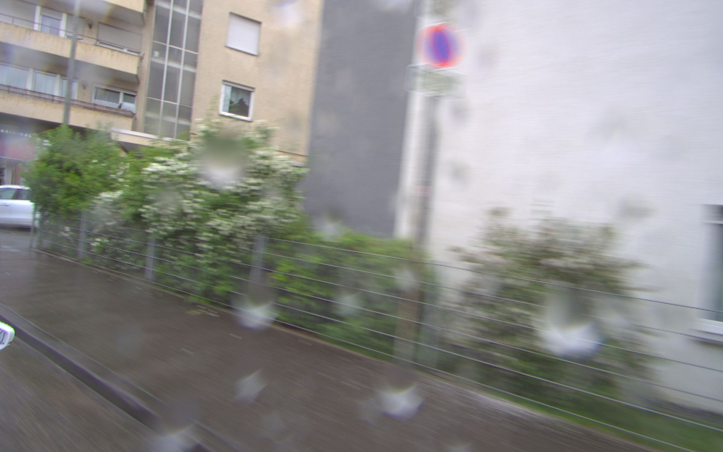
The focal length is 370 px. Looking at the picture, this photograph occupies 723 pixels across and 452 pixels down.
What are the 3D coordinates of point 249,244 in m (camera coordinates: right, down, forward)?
(-1.58, 0.11, 5.15)

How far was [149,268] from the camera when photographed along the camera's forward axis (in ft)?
20.6

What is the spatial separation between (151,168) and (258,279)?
2.45 metres

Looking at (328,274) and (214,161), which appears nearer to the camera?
(328,274)

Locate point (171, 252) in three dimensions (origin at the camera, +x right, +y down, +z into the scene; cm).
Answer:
(-319, 27, 621)

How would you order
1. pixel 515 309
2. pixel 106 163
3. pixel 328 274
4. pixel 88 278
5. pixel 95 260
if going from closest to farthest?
pixel 515 309
pixel 328 274
pixel 88 278
pixel 95 260
pixel 106 163

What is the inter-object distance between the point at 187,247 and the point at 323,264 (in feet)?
8.60

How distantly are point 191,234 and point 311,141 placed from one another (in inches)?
110

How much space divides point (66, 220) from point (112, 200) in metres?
1.98

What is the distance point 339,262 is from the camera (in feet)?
14.9

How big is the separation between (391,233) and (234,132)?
12099mm

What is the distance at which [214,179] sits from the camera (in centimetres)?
593

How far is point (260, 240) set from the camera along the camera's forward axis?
196 inches

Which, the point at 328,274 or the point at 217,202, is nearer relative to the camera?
the point at 328,274

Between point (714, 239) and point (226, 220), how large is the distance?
6.03m

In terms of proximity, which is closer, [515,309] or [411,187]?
[515,309]

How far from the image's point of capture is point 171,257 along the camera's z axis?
6.10 metres

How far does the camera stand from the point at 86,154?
9.12 m

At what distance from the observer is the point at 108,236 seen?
743cm

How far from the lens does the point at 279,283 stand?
4.80m

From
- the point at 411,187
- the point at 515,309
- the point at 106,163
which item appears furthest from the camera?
the point at 106,163

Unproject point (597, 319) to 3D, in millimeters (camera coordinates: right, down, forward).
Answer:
(1980, 680, 3142)

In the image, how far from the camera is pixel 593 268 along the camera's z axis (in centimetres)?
351
